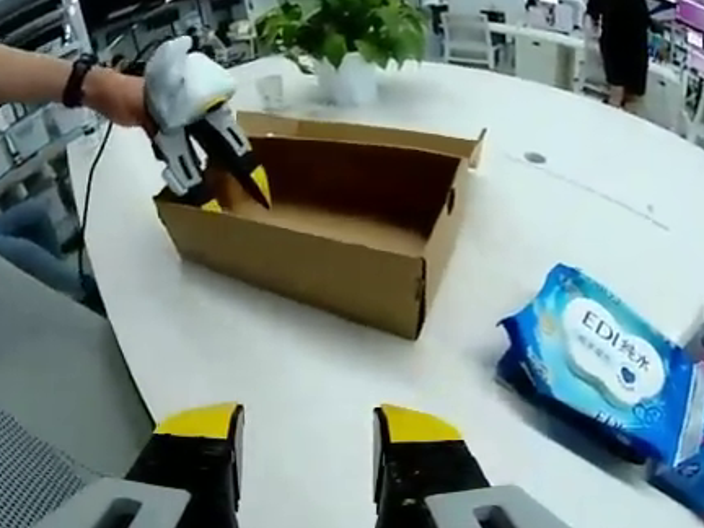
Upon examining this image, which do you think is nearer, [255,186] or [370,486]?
[370,486]

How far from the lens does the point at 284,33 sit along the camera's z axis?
0.607 m

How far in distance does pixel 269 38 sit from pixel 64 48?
1.858 metres

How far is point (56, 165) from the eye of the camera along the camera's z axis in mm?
2174

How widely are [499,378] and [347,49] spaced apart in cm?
65.0

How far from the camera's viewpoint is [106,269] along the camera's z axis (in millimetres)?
379

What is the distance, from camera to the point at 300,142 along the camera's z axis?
38.7 cm

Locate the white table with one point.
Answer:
(305, 365)

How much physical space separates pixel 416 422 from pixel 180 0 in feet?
21.766

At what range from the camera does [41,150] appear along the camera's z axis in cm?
141.6

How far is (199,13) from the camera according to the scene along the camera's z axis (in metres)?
4.346

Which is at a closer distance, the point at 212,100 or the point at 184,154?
the point at 212,100

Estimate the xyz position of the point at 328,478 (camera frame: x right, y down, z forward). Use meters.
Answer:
(-0.011, 0.143, 0.198)

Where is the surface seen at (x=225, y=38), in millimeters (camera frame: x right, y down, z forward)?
(-2095, -3967, 4784)

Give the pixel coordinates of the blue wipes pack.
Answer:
[607, 365]

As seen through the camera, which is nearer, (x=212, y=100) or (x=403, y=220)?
(x=212, y=100)

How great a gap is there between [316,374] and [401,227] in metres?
0.193

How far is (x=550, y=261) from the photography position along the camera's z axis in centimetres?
32.5

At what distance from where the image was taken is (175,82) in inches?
9.00
